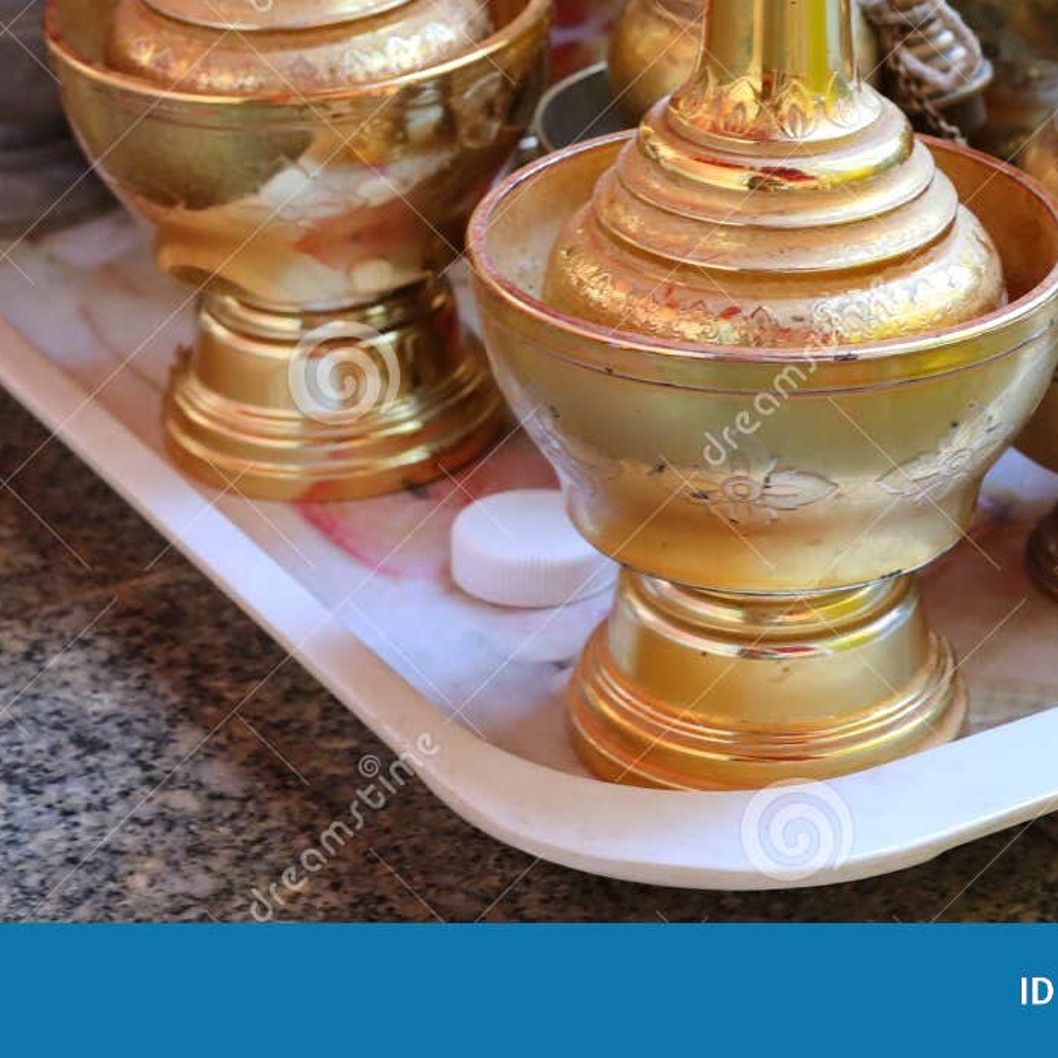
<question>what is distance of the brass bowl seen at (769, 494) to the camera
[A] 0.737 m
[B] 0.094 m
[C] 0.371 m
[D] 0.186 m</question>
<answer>A</answer>
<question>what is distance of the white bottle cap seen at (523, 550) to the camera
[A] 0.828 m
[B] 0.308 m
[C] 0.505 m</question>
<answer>A</answer>
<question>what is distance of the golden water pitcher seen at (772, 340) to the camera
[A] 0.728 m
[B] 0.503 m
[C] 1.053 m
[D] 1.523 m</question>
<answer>A</answer>
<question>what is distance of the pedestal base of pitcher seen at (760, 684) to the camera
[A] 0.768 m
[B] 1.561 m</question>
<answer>A</answer>
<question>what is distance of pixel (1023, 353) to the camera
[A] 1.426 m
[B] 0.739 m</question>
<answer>B</answer>
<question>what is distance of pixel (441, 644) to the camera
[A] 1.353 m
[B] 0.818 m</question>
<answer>B</answer>
